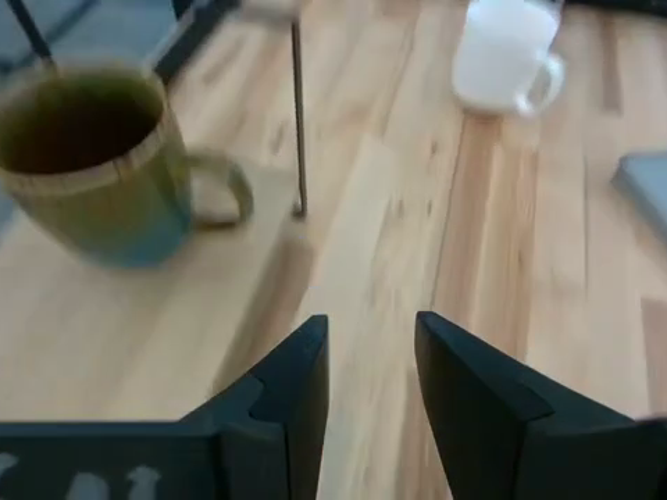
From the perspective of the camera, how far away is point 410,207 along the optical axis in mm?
413

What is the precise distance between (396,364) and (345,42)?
40.7cm

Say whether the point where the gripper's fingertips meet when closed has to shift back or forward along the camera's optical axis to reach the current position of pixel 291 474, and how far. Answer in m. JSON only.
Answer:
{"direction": "back", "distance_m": 0.050}

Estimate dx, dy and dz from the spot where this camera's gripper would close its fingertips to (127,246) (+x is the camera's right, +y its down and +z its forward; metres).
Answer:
(-0.133, -0.022, 0.159)

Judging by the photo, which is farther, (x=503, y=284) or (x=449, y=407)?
(x=503, y=284)

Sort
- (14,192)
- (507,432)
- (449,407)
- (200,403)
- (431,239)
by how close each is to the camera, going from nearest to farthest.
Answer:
(507,432)
(449,407)
(14,192)
(200,403)
(431,239)

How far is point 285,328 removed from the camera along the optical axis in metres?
0.343

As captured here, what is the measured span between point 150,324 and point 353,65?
381mm

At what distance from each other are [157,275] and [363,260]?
162 mm

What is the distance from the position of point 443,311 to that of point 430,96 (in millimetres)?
263

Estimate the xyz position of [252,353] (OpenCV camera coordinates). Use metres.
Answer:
(-0.060, 0.076, 0.331)

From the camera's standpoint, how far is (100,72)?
27.0cm

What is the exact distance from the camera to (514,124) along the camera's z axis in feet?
1.573

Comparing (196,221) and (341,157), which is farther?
(341,157)

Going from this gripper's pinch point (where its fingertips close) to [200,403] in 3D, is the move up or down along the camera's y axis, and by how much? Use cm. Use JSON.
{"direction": "down", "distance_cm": 7.1}

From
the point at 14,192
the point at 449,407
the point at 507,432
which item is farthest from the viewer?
the point at 14,192

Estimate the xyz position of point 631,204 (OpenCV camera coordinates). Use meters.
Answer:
(0.279, -0.042, 0.422)

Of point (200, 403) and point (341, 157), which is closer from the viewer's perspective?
point (200, 403)

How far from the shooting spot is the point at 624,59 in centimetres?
55.0

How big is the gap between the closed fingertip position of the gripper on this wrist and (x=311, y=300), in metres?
0.250

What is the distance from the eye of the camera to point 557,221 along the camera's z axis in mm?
409

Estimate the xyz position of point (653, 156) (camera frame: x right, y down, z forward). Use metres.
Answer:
(0.307, -0.090, 0.433)

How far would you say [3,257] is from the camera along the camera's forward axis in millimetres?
318

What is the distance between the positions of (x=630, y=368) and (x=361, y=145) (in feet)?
0.982

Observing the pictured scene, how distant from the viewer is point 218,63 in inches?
20.65

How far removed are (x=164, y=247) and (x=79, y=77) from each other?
0.376 ft

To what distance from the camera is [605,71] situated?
21.12 inches
